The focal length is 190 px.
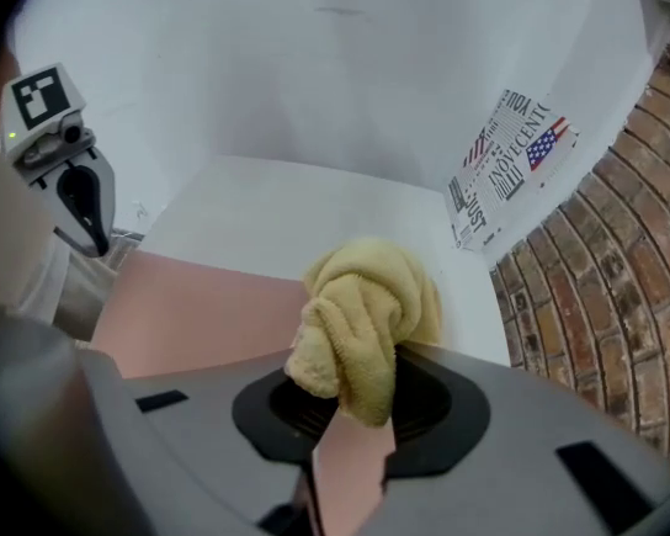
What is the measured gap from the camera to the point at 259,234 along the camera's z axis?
27.7 cm

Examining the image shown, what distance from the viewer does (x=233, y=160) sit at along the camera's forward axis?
37.7 centimetres

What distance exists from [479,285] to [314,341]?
299 millimetres

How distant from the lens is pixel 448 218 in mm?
325

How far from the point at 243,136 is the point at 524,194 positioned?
584mm

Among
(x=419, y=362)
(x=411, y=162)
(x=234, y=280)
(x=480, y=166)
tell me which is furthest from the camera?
(x=411, y=162)

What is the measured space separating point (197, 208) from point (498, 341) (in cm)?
53.8

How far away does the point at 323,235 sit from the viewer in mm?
282

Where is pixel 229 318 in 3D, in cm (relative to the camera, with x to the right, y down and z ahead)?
(-9.1, 4.4, 15.2)

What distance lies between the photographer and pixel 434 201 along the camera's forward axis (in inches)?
13.77

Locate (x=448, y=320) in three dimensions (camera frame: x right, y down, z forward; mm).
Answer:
(152, 75, 222)

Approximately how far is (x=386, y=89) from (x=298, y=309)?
0.417 meters

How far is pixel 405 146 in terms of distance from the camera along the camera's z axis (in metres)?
0.339

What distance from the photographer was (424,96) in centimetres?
25.1

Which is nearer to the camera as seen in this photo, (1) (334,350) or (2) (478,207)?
(1) (334,350)

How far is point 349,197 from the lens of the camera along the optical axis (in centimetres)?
33.1

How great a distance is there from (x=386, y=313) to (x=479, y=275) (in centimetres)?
28.0

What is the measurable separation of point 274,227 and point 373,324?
248 mm

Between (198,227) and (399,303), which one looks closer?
(399,303)

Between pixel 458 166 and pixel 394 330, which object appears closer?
pixel 394 330

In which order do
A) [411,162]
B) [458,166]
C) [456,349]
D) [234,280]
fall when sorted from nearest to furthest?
[234,280] → [456,349] → [458,166] → [411,162]

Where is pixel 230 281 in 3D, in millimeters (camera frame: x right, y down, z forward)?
(-98, 14, 169)

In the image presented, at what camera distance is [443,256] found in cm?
27.6
